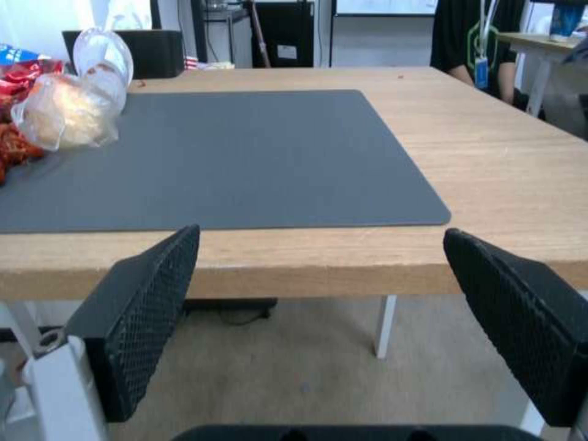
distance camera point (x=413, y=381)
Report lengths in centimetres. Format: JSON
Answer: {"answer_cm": 96.0}
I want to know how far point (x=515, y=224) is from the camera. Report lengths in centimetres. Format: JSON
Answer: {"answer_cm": 20.4}
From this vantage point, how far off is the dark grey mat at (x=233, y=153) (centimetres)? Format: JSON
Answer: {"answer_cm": 31.8}
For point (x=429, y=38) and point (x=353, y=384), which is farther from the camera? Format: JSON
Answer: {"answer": "point (x=429, y=38)"}
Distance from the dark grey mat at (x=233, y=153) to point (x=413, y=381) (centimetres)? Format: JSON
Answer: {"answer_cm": 90.0}
